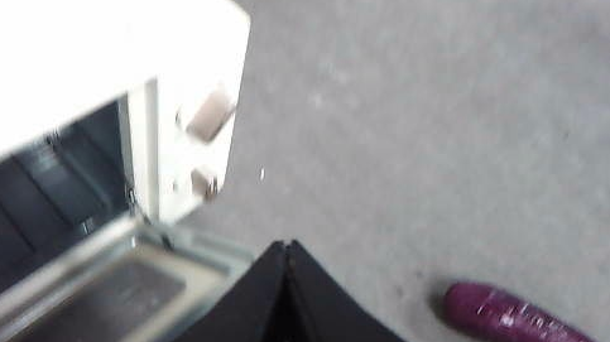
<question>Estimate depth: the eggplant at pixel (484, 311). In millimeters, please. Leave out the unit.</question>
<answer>447</answer>
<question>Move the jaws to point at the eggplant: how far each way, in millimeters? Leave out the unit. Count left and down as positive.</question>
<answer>-153, 207</answer>
